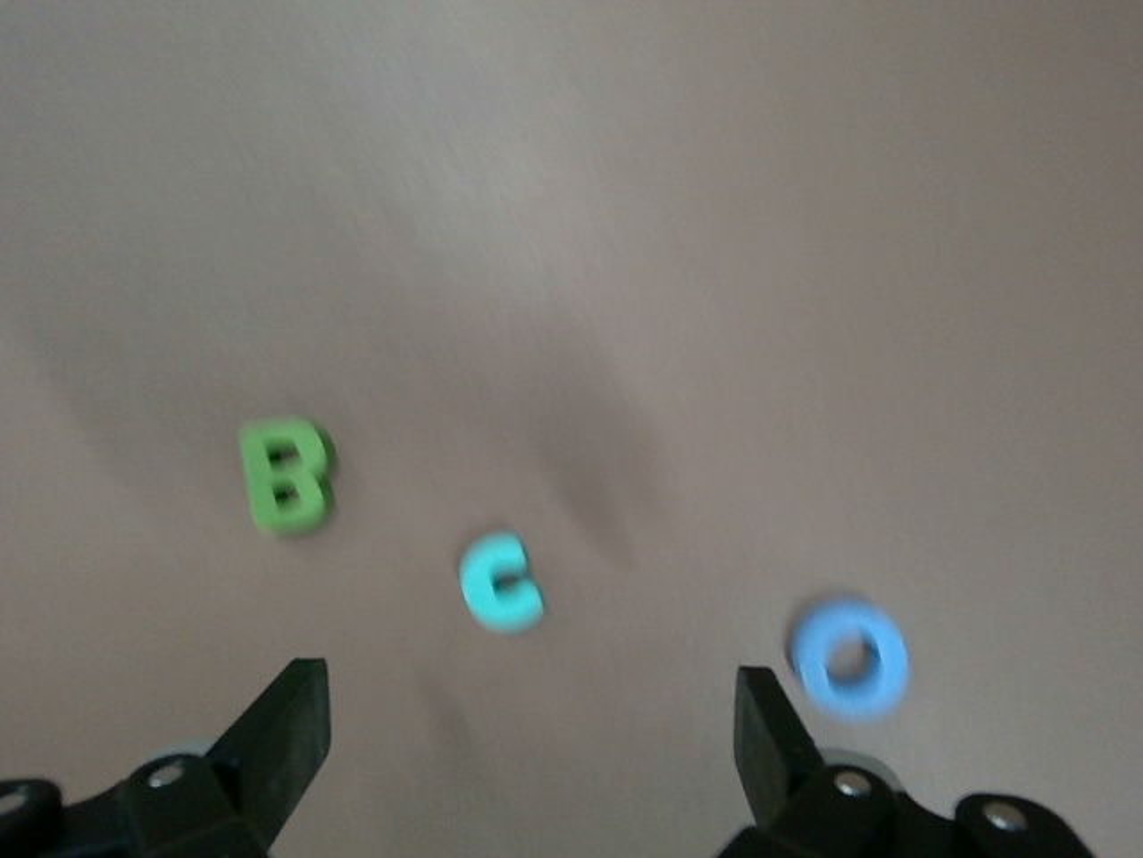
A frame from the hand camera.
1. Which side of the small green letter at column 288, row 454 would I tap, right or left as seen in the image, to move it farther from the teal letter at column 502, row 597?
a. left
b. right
b
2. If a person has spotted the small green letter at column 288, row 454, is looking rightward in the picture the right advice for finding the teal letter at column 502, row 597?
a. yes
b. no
a
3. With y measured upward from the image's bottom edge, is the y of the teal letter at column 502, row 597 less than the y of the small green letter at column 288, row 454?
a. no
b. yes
b
